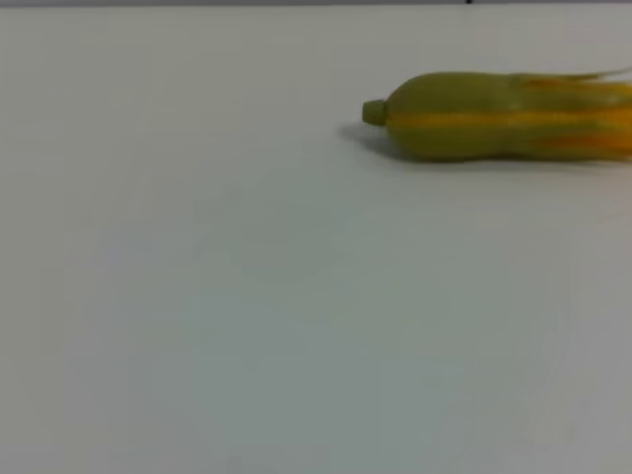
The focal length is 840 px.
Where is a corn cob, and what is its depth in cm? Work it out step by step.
Position in the image: (528, 117)
Edge pixels: (529, 74), (530, 159)
Apparent size = √((530 - 529)² + (159 - 74)²) = 85 px
Actual size ≈ 4.7 cm
Distance from the camera = focal length · actual size / apparent size = 840 · 4.7 / 85 = 46.4 cm
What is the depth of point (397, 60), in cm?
57.4
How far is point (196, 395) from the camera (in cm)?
39.5
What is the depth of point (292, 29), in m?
0.60
